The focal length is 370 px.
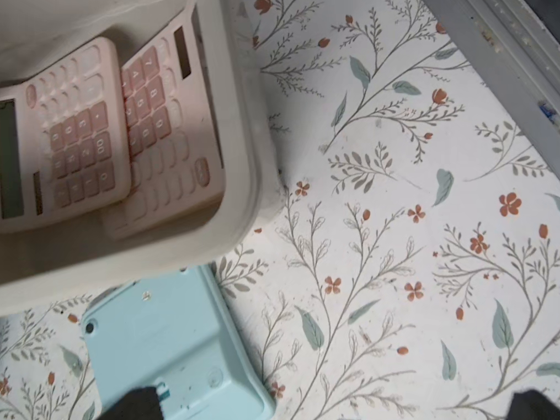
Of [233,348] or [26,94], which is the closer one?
[233,348]

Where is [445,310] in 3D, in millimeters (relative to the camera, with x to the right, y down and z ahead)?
(126, 71, 268)

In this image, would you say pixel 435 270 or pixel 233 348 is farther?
pixel 233 348

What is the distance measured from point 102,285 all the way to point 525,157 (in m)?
0.28

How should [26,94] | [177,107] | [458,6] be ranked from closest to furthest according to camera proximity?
[177,107]
[458,6]
[26,94]

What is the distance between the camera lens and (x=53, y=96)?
335 millimetres

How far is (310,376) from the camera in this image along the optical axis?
29.6 cm

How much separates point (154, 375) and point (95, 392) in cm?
8.0

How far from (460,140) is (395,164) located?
0.05 meters

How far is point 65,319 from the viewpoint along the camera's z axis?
365mm

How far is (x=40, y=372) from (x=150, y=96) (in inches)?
9.95

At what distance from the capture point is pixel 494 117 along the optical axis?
0.865 ft

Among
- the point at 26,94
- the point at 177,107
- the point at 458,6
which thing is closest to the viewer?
the point at 177,107

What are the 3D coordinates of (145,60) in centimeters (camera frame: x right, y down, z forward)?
(-9.5, -10.3, 28.7)

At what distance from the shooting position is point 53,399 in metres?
0.36

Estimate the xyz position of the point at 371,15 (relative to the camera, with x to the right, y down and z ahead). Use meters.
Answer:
(0.077, -0.152, 0.297)

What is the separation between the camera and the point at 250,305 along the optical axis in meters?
0.32

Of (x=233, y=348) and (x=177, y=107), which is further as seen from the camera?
(x=233, y=348)

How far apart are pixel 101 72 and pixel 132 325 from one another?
18.9 cm

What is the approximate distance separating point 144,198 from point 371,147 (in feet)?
0.58

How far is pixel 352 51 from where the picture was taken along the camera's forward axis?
0.986ft

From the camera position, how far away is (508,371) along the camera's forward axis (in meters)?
0.25

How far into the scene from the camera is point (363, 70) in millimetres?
297
